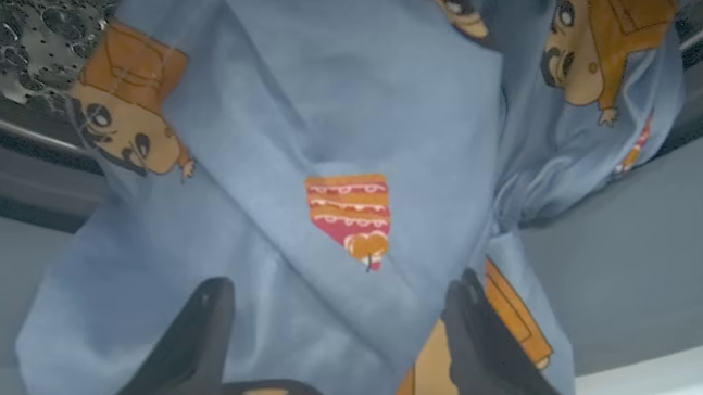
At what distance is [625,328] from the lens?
14.6cm

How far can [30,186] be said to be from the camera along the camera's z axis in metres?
0.15

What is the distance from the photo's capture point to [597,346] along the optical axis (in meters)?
0.15

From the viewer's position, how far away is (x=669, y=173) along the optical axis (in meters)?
0.16

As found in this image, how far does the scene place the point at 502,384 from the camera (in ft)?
0.26

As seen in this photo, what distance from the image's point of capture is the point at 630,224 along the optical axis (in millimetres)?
159

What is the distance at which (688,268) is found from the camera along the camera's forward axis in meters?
0.14

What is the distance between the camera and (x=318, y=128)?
112 millimetres

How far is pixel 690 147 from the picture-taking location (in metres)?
0.16
